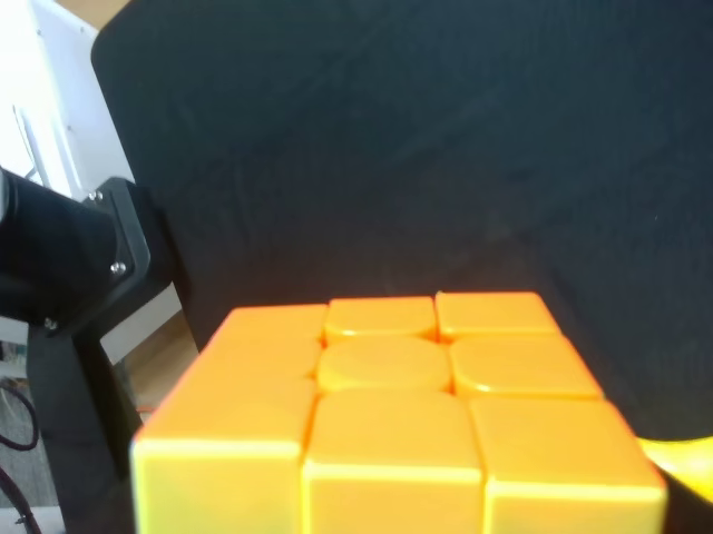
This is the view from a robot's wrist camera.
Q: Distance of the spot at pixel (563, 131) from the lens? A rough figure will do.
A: 38 centimetres
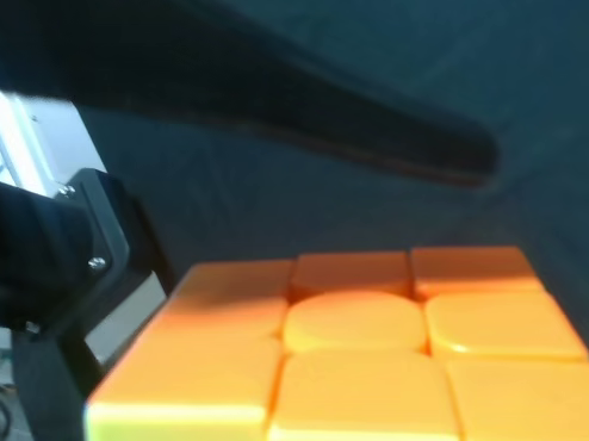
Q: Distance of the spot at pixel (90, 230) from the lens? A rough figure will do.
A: 46 centimetres
